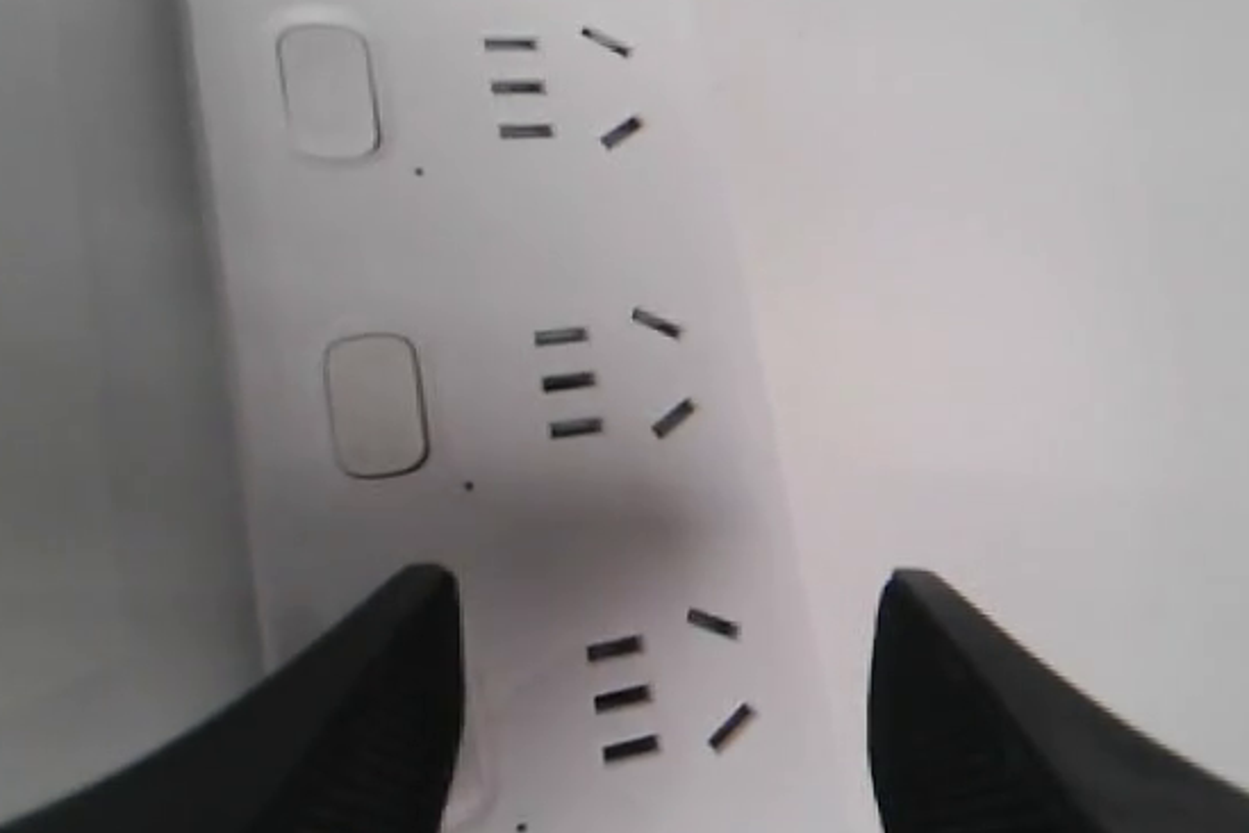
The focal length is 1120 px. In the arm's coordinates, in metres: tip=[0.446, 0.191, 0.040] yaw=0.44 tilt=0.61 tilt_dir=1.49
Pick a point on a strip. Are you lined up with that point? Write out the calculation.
Strip: at (745, 713)
Going straight down, the gripper lands at: (590, 682)
Error right in the image ≈ 0.022 m
Error up in the image ≈ -0.004 m
Image right, in the arm's axes = (cos(yaw), sin(yaw)) = (cos(0.44), sin(0.44)) = (0.905, 0.426)
Image up, in the arm's axes = (-sin(yaw), cos(yaw)) = (-0.426, 0.905)
Move = error right × image right + error up × image up = 0.022 × (0.905, 0.426) + (-0.004) × (-0.426, 0.905) = (0.022, 0.006) m
Goal = tip + move = (0.446, 0.191) + (0.022, 0.006) = (0.468, 0.197) m
Distance to move = √(0.022² + 0.006²) = 0.023 m
Lined up (within 0.02 m)? 0.023 ≥ 0.02, so no
